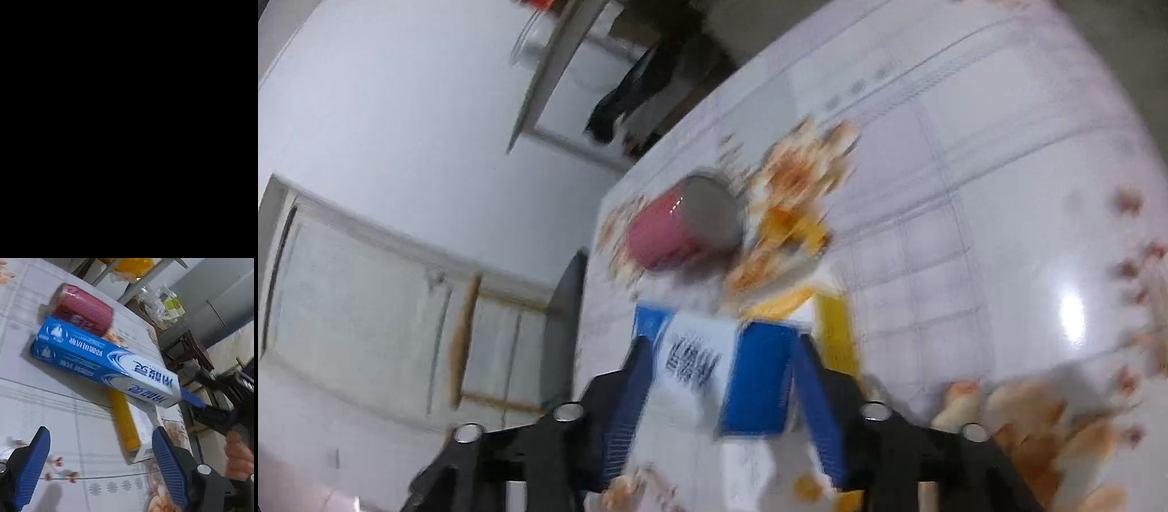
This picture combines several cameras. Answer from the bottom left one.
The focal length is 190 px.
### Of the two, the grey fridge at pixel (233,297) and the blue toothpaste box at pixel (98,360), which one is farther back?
grey fridge

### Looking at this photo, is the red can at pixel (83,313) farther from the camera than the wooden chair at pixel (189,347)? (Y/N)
N

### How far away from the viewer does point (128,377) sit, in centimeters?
23.2

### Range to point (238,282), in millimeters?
1372

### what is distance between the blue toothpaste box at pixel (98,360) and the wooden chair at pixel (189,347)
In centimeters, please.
134.9

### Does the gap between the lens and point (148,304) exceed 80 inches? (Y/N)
N

